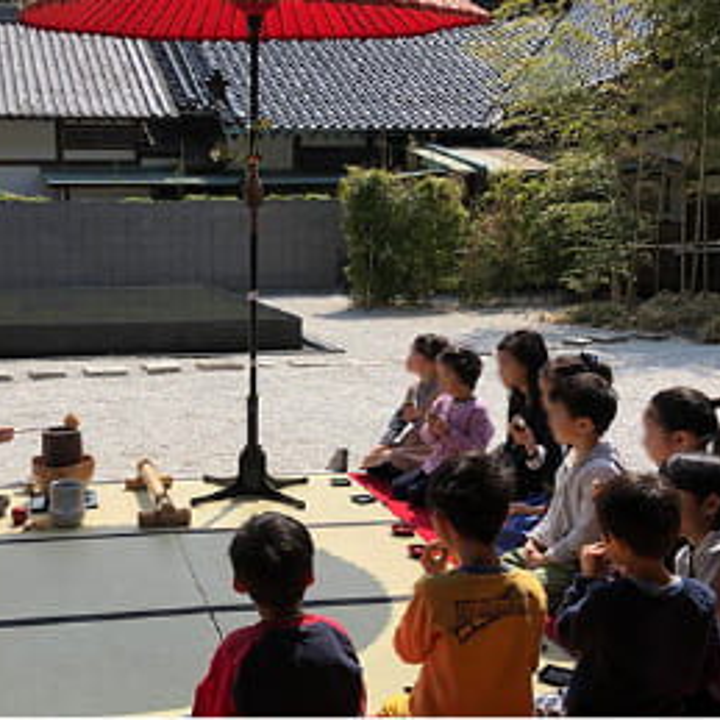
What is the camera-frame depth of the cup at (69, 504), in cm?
370.3
